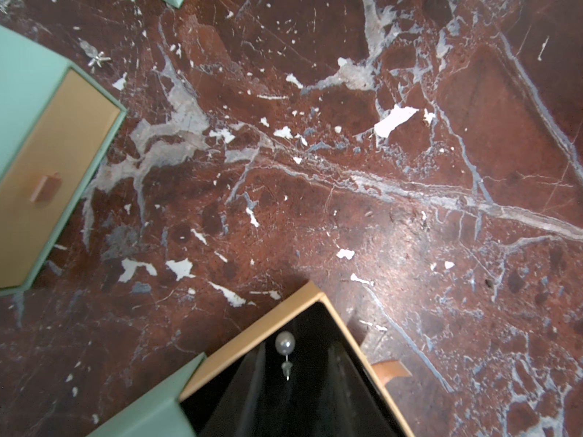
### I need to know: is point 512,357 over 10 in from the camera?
No.

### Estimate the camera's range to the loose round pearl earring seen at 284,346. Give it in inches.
About 3.8 in.

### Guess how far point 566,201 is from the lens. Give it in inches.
About 5.3 in.

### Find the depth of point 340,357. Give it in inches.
About 3.3 in.

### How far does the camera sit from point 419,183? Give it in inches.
About 5.2 in.

